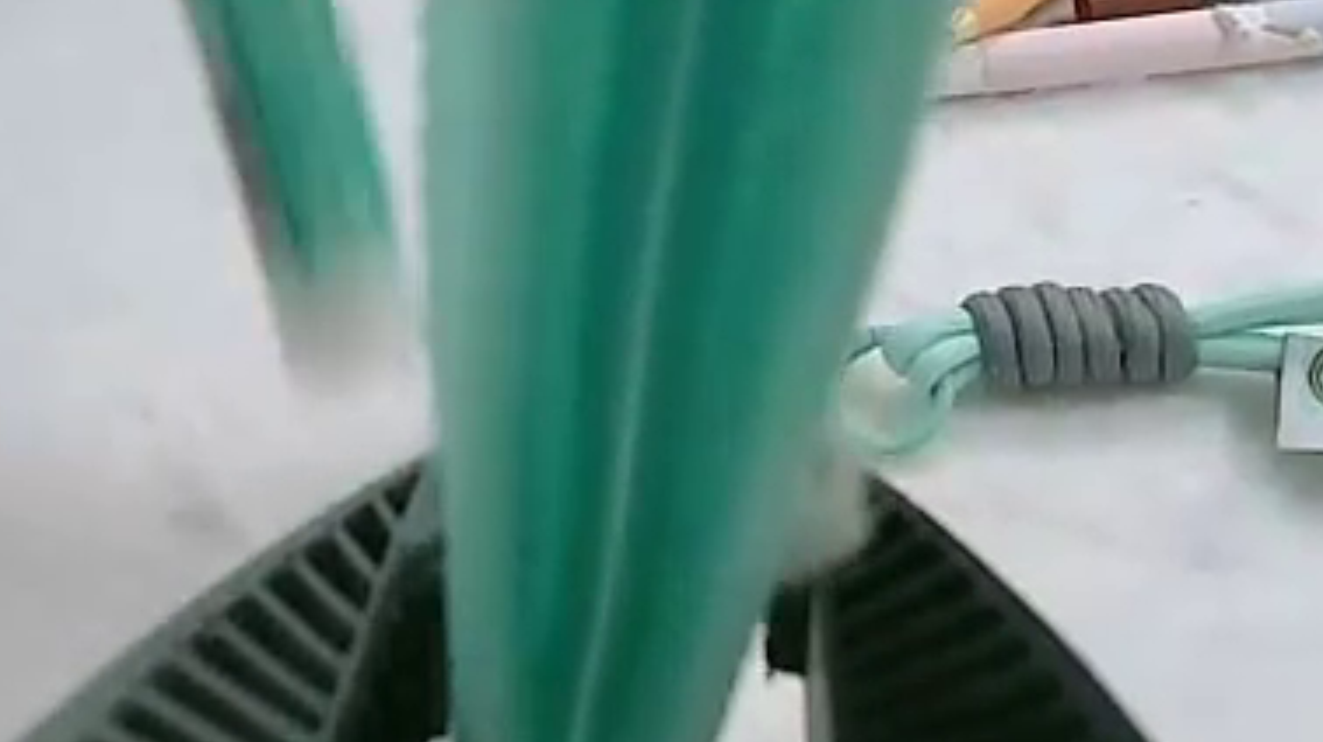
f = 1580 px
1. Quick one: the grey knot located at 1076,330 wider than 3 cm? Return a boolean.
false
2. With the wrist camera held in place, toward which side should the grey knot located at 1076,330 be moved to centre it horizontally in the image?
left
